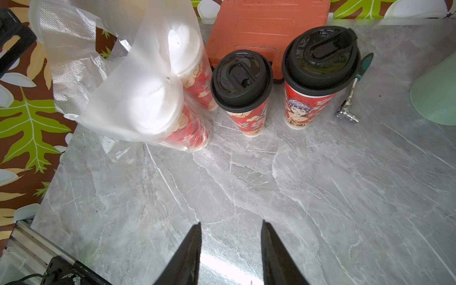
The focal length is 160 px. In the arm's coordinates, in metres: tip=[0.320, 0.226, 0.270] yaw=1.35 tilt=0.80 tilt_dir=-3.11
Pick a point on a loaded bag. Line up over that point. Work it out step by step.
Loaded bag: pixel (74, 68)
Where the gripper would land: (258, 207)
Error right in the picture ≈ -0.196 m
Error up in the picture ≈ 0.156 m
Picture right, in the arm's axes = (cos(yaw), sin(yaw)) = (cos(1.35), sin(1.35)) = (0.219, 0.976)
Picture up, in the arm's axes = (-sin(yaw), cos(yaw)) = (-0.976, 0.219)
Move = error right × picture right + error up × picture up = -0.196 × (0.219, 0.976) + 0.156 × (-0.976, 0.219) = (-0.195, -0.157) m
New position = tip + move = (0.320, 0.226) + (-0.195, -0.157) = (0.125, 0.069) m
Length of the move = √((-0.195)² + (-0.157)²) = 0.250 m
Lined up already (within 0.02 m)? 0.250 ≥ 0.02, so no
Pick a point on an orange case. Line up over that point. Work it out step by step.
Orange case: pixel (269, 24)
Where the gripper would land: (258, 207)
Error right in the picture ≈ 0.049 m
Error up in the picture ≈ 0.379 m
Picture right, in the arm's axes = (cos(yaw), sin(yaw)) = (cos(1.35), sin(1.35)) = (0.219, 0.976)
Picture up, in the arm's axes = (-sin(yaw), cos(yaw)) = (-0.976, 0.219)
Move = error right × picture right + error up × picture up = 0.049 × (0.219, 0.976) + 0.379 × (-0.976, 0.219) = (-0.359, 0.131) m
New position = tip + move = (0.320, 0.226) + (-0.359, 0.131) = (-0.039, 0.357) m
Length of the move = √((-0.359)² + 0.131²) = 0.382 m
Lined up already (within 0.02 m)? 0.382 ≥ 0.02, so no
